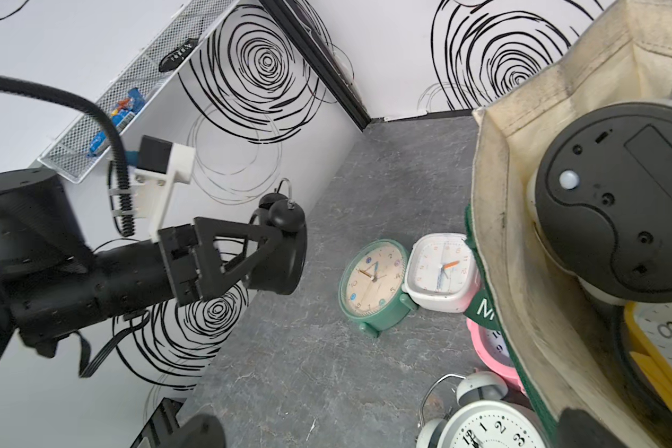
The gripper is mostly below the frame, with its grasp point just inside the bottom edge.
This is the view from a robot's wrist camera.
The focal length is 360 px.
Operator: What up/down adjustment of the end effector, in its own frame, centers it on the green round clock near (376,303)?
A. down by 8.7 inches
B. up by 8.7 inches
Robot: A.
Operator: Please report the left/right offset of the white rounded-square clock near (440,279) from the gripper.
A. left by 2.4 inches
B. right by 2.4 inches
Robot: B.
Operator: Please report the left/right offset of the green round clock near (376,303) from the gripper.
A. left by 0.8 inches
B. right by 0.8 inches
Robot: A.
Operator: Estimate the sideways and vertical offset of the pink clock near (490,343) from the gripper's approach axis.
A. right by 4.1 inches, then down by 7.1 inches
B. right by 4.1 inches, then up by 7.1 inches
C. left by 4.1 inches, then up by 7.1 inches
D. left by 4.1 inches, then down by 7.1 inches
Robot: A.
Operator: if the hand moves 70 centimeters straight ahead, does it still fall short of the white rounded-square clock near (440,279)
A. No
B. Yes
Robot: A.
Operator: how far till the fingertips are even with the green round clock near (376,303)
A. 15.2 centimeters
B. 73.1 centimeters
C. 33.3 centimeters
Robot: C.
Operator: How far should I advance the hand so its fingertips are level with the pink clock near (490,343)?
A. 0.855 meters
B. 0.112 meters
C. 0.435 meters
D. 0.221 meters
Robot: D.
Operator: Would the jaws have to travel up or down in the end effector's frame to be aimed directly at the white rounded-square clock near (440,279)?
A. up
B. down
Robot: B.
